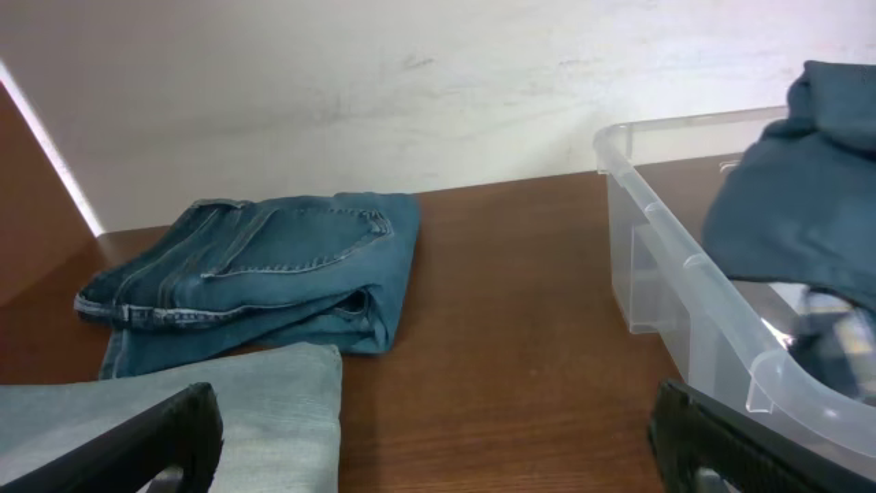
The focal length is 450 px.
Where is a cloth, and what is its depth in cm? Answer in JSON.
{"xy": [278, 384], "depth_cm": 28.2}
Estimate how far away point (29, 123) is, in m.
0.575
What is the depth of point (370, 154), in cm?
60.5
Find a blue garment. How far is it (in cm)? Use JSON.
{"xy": [271, 273], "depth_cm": 37.2}
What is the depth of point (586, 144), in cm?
59.9
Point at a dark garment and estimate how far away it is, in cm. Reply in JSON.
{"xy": [804, 173], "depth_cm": 25.0}
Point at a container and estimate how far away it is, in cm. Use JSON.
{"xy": [719, 319], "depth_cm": 16.4}
